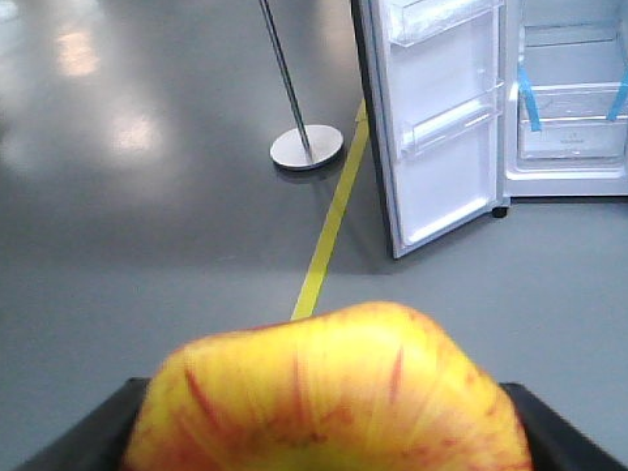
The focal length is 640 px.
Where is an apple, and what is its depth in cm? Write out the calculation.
Location: (323, 457)
Endpoints: (125, 451), (528, 451)
Apparent size = 528 − 125 = 403 px
Real size ≈ 5.9 cm
Distance from the camera = focal length × real size / apparent size = 640 × 5.9 / 403 = 9.4 cm
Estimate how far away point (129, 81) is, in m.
3.158
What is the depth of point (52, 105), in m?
3.112
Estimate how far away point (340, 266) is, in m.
1.886
